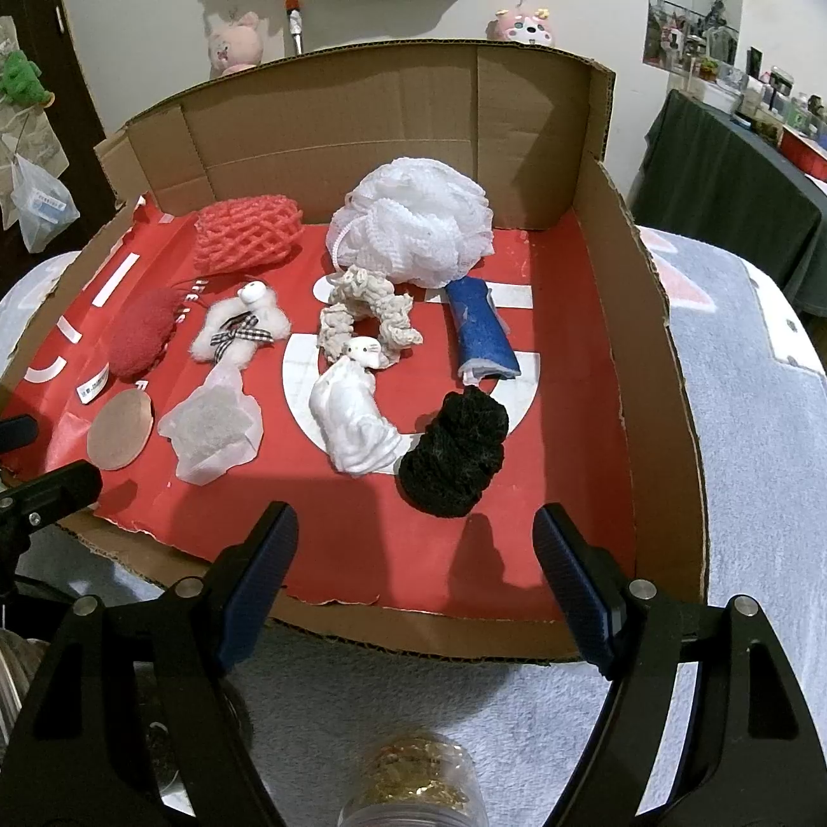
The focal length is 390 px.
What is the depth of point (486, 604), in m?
0.14
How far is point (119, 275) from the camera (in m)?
0.24
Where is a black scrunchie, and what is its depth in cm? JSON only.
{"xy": [457, 455], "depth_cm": 14.3}
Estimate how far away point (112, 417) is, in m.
0.19
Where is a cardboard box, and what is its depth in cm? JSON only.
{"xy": [658, 357], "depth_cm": 11.6}
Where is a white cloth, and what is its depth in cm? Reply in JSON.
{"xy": [355, 423], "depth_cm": 16.2}
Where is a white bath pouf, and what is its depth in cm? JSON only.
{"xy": [417, 220], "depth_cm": 18.7}
